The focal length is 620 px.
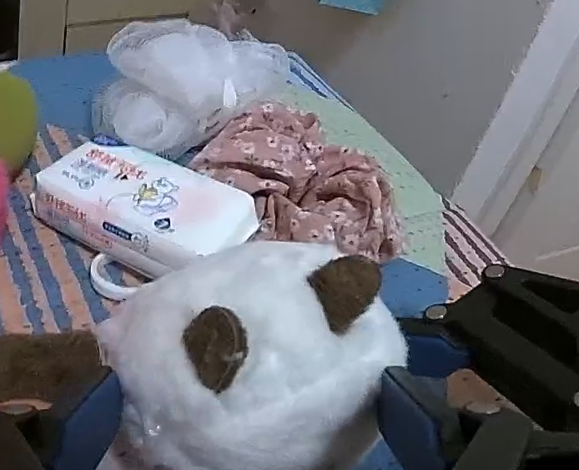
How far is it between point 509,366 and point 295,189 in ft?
0.36

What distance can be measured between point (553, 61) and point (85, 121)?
63.5 cm

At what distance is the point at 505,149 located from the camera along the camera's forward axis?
0.81m

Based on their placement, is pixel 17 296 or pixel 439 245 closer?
pixel 17 296

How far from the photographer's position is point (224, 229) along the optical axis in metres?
0.22

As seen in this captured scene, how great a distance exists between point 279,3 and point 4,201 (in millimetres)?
984

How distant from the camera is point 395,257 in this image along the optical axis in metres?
0.27

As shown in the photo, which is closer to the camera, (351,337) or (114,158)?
(351,337)

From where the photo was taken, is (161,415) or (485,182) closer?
(161,415)

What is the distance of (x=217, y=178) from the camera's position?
0.24 m

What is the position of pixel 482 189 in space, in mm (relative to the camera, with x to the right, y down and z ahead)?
(276, -64, 859)

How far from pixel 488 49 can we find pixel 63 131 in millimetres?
611

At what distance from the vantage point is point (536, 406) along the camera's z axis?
0.16 m

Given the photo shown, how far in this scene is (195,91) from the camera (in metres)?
0.25

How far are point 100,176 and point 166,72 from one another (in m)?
0.05

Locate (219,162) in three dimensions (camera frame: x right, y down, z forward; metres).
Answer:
(-0.028, -0.029, 0.243)

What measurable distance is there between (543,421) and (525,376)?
0.044 ft

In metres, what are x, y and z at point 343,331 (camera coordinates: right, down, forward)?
(0.012, 0.022, 0.140)

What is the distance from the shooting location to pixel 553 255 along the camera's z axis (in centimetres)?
110.3

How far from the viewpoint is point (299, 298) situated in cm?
14.1

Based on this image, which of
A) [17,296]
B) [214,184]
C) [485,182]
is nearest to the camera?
[17,296]

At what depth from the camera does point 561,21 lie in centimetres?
67.4

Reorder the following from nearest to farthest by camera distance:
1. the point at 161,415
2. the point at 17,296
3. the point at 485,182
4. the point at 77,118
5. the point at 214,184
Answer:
the point at 161,415 → the point at 17,296 → the point at 214,184 → the point at 77,118 → the point at 485,182
